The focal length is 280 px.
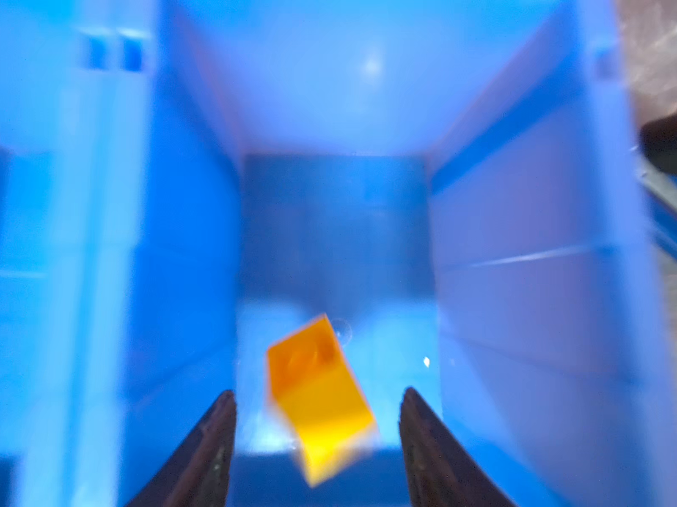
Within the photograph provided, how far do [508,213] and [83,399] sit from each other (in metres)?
0.150

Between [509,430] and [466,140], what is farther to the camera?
[466,140]

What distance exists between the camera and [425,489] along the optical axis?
0.264ft

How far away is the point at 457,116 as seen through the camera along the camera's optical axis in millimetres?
155

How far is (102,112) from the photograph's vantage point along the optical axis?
2.83 inches

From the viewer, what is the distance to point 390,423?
176mm

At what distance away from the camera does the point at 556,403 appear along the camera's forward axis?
0.333ft

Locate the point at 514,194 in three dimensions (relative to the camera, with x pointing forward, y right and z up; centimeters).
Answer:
(11.9, 6.9, 2.2)

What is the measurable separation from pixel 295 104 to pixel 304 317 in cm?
11.3

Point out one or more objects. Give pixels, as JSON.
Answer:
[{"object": "yellow lego", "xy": [319, 394]}]

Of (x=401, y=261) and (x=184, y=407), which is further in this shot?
(x=401, y=261)

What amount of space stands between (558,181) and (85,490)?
0.155 m

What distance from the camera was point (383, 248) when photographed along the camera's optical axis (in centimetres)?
18.8

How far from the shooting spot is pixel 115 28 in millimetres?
75

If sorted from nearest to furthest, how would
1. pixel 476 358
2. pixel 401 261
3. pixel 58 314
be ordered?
1. pixel 58 314
2. pixel 476 358
3. pixel 401 261

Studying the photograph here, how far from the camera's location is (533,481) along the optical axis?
0.111 meters

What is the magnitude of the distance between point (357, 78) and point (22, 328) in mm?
230

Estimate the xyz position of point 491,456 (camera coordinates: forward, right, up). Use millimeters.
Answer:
(134, 67, -84)
